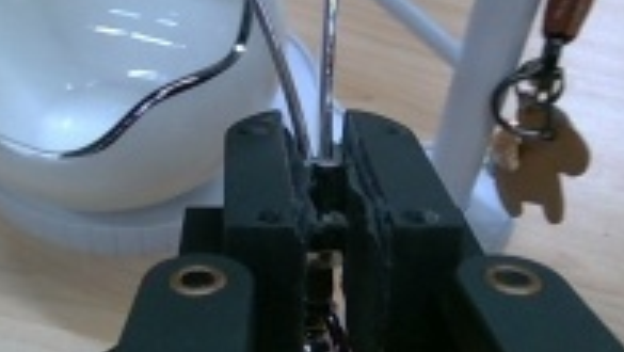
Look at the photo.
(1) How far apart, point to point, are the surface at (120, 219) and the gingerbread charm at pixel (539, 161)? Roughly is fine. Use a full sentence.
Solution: Measured in 3D, the distance from the surface at (120, 219) to the gingerbread charm at pixel (539, 161) is 156 mm.
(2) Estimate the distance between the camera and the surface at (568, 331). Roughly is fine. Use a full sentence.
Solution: Relative to the camera, the surface at (568, 331) sits at a depth of 67 mm.
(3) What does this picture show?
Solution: A dark gripper reaches over a light wooden surface near a glossy white rounded object with a silver line, metal rods, white poles, and a brown charm on a ring.
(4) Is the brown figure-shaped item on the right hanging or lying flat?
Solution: Hanging
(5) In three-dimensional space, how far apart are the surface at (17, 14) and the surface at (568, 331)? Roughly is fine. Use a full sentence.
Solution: The vector from the surface at (17, 14) to the surface at (568, 331) has a length of 274 mm.
